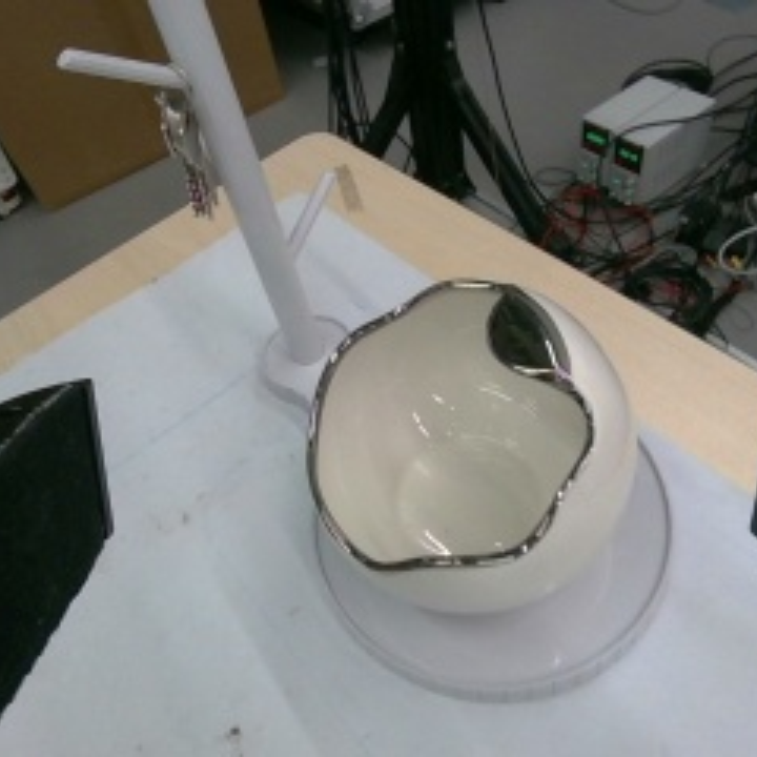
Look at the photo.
What depth does the camera see the white bowl at (centimeters)? Roughly is fine. Reply in plain English. -> About 33 centimeters from the camera.
Can you tell whether the white bowl is broader than 8 centimeters? -> Yes.
